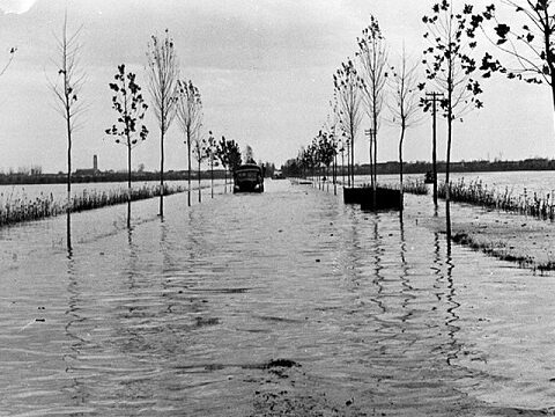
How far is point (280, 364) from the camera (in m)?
7.617
